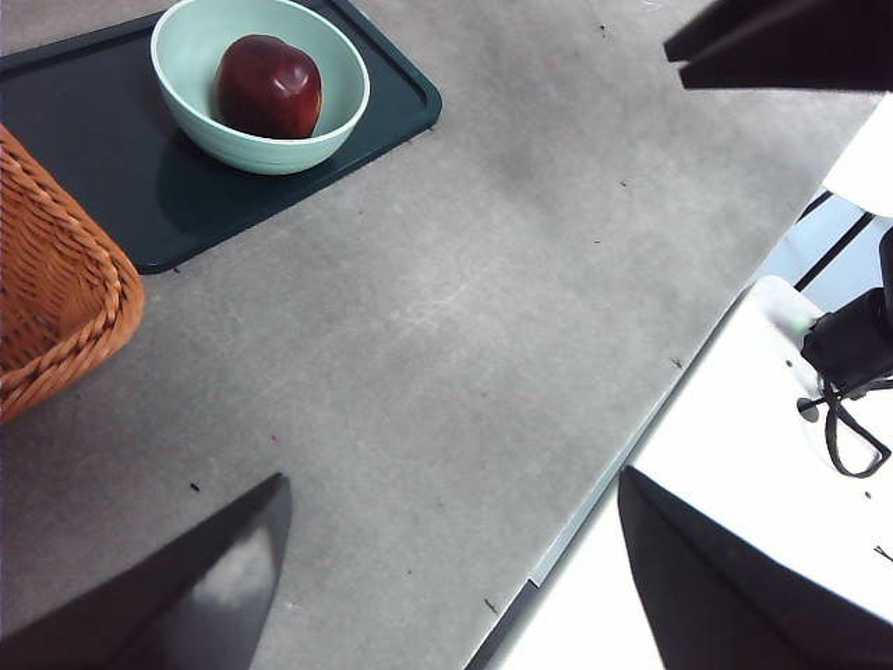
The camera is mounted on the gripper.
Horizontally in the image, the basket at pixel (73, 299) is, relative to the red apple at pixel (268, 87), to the left.
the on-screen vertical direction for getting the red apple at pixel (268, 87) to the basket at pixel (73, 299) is down
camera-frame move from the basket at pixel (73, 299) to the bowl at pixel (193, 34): 1.7 cm right, 16.2 cm up and 8.9 cm forward
